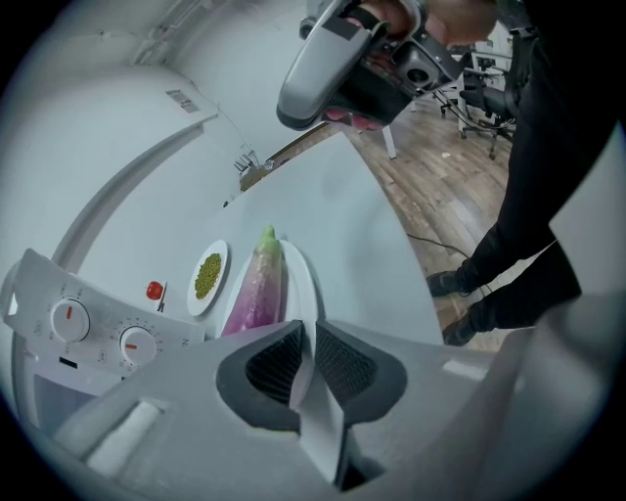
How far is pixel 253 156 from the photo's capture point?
261.7cm

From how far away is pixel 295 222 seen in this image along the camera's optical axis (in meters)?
0.191

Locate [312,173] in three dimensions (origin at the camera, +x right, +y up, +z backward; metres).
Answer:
(0.005, 0.124, -0.230)

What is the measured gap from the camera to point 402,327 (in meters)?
0.083

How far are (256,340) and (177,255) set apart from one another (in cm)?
76.2

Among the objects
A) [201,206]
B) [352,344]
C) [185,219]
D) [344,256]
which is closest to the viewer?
[352,344]

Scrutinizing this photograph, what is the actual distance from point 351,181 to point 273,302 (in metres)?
0.164

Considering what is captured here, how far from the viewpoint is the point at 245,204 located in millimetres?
321

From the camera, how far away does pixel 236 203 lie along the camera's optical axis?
36.7cm

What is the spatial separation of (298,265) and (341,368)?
0.302 feet

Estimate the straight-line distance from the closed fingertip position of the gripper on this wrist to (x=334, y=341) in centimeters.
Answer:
2.6

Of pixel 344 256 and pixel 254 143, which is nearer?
pixel 344 256

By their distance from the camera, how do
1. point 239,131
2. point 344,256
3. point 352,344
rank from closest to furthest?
point 352,344
point 344,256
point 239,131

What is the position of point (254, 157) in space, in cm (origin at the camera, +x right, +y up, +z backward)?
(-111.1, 185.3, -262.5)

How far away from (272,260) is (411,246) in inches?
4.78

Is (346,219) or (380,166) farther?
(380,166)

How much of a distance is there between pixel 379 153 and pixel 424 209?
2.879ft

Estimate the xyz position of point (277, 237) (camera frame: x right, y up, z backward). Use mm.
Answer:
(-44, 15, -197)

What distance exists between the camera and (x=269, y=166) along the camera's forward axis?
2558 millimetres

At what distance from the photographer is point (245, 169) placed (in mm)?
2138

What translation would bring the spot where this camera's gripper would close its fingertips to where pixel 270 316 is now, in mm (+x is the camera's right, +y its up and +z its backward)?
(-43, -8, -14)

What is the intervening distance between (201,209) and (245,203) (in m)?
1.511

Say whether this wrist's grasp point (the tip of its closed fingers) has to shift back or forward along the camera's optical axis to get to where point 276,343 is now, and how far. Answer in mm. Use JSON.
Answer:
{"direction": "back", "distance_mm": 32}

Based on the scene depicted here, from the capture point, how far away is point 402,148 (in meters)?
1.174

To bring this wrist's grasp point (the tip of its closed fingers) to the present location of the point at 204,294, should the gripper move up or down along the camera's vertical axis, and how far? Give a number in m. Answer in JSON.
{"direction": "down", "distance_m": 0.028}

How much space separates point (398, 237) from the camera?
4.44 inches

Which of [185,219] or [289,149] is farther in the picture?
[289,149]
